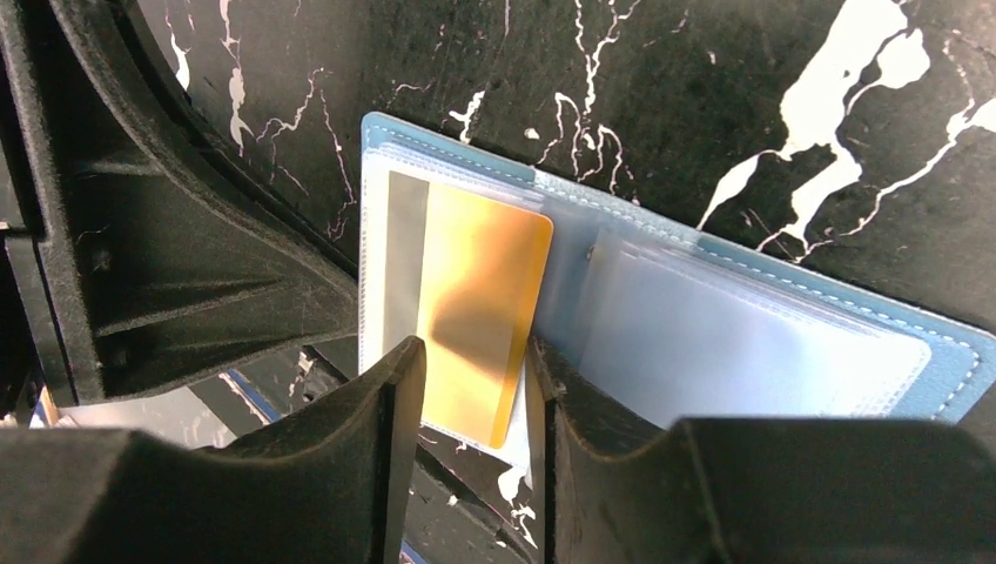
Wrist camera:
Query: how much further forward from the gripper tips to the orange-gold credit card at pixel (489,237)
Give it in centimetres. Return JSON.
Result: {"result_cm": 1.8}
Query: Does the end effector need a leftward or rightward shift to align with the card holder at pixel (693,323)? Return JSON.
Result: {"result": "right"}
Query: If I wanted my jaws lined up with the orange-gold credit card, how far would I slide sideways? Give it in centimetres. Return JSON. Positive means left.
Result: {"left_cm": -0.5}
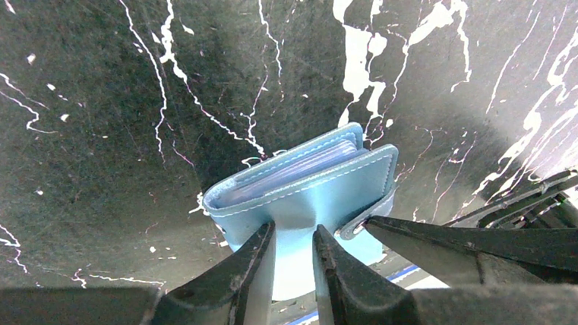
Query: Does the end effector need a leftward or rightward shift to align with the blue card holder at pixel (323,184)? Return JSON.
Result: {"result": "right"}
